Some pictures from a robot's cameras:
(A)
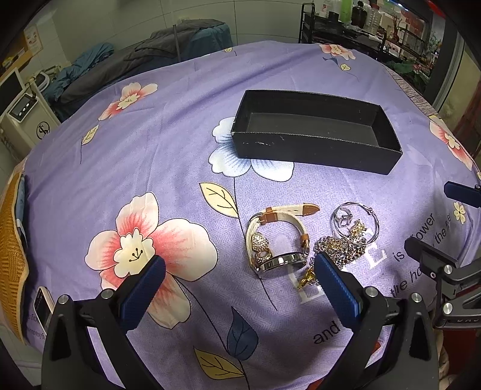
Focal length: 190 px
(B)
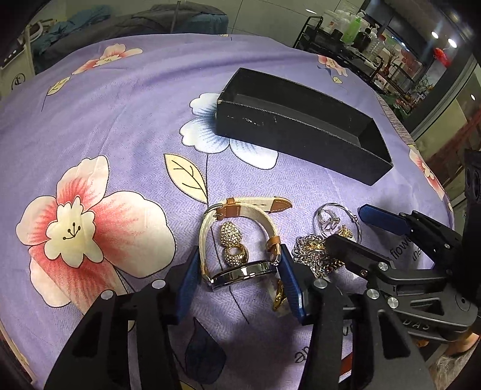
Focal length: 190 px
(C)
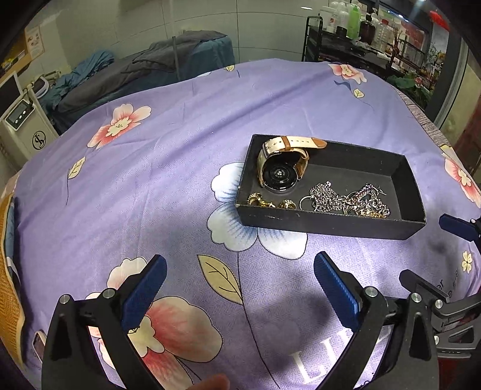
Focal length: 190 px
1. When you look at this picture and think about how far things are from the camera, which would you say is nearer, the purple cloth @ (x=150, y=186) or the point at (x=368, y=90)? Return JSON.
{"value": "purple cloth @ (x=150, y=186)"}
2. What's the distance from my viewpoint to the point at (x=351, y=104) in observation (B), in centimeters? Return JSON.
{"value_cm": 28.6}
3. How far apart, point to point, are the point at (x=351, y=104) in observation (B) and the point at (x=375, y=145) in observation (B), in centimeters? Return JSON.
{"value_cm": 17.0}
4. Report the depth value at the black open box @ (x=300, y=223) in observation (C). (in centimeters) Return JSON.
{"value_cm": 16.0}
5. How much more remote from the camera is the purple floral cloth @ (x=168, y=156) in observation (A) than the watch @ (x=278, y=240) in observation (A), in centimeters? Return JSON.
{"value_cm": 7.1}
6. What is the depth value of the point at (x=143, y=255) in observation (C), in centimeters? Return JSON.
{"value_cm": 17.8}
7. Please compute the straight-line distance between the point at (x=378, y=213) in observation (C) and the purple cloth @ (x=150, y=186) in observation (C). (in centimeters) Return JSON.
{"value_cm": 28.1}
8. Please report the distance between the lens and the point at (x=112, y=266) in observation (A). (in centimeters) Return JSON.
{"value_cm": 16.1}
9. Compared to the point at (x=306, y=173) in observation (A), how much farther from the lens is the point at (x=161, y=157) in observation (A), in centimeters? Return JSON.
{"value_cm": 4.2}
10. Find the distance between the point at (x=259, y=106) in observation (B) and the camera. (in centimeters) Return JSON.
{"value_cm": 21.3}
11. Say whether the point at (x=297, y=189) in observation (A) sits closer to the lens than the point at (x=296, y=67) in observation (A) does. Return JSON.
{"value": true}
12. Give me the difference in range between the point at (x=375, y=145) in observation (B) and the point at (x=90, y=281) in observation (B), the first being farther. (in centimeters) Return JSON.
{"value_cm": 9.4}
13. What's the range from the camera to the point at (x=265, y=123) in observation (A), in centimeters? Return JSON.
{"value_cm": 23.9}
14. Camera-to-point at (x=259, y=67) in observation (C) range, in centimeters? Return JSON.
{"value_cm": 37.6}
